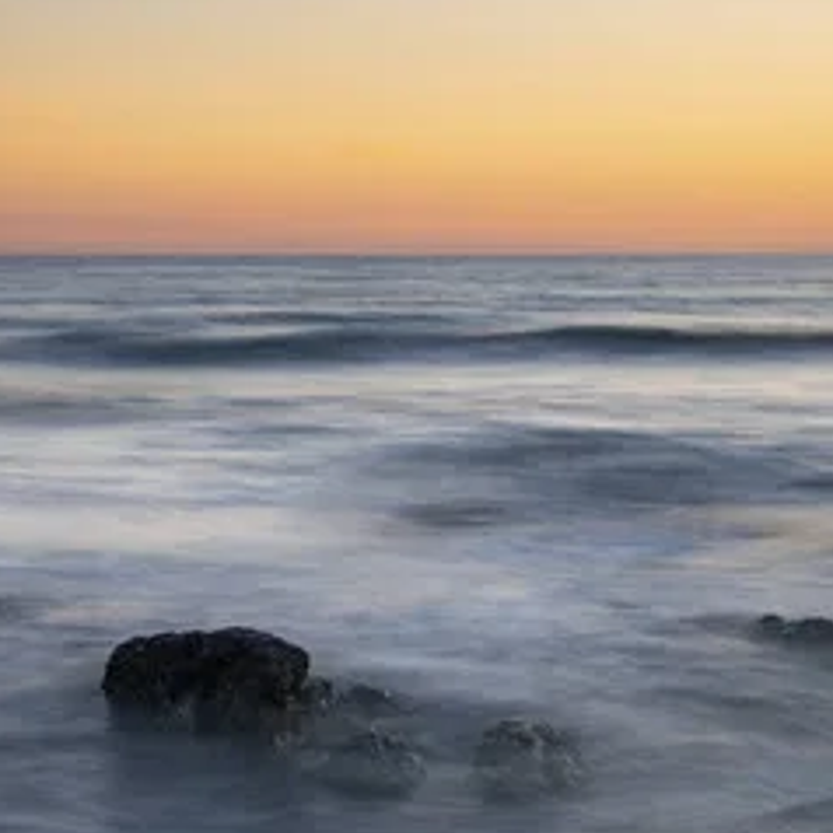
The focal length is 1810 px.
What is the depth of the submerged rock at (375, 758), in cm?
603.9
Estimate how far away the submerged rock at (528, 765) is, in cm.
625.0
